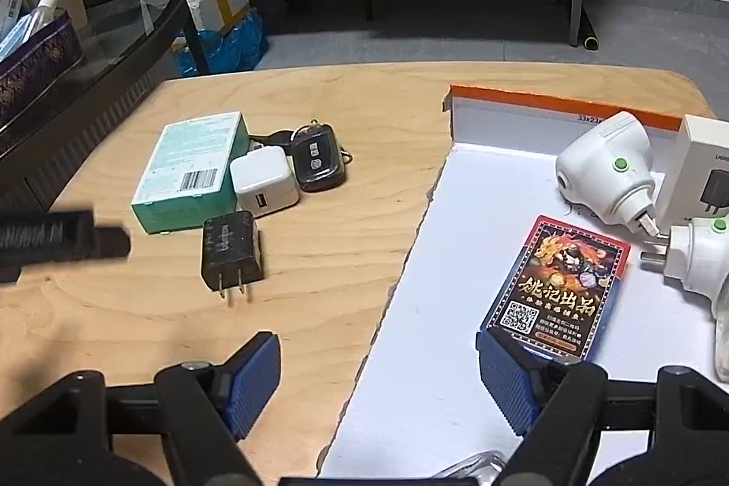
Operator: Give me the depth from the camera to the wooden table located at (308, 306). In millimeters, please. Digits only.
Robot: 286
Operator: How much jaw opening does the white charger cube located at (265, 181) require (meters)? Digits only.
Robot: 0.041
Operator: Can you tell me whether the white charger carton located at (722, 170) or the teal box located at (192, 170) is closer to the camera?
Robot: white charger carton
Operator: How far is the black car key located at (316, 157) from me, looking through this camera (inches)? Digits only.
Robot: 14.2
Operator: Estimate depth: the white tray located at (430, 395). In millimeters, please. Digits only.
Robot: 236
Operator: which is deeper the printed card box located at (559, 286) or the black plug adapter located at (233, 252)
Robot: black plug adapter
